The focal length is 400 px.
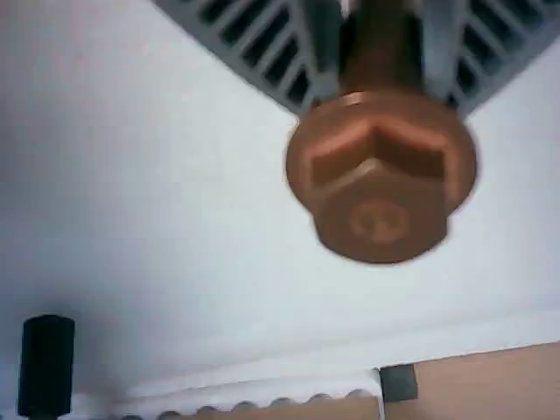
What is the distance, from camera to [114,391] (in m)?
0.24

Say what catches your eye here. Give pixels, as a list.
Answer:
- copper bolt (381, 184)
- cardboard box (473, 385)
